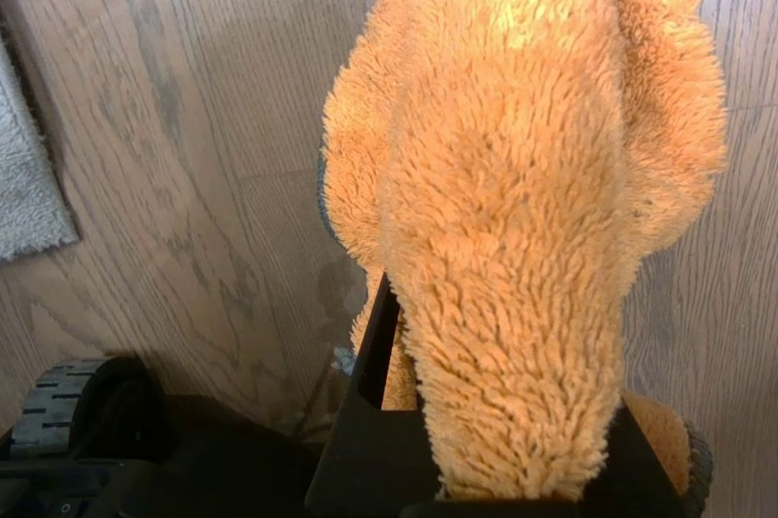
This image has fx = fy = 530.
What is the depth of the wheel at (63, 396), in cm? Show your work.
Real span ≈ 6.1 cm
Opposite edges: (42, 375), (93, 426)
Apparent span = sqrt((93 - 42)^2 + (426 - 375)^2) = 72 px
Distance from the camera = focal length * real span / apparent span = 530 * 6.1 / 72 = 44.9 cm
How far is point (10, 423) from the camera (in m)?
0.579
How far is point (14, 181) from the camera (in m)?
0.456
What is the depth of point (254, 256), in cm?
49.7
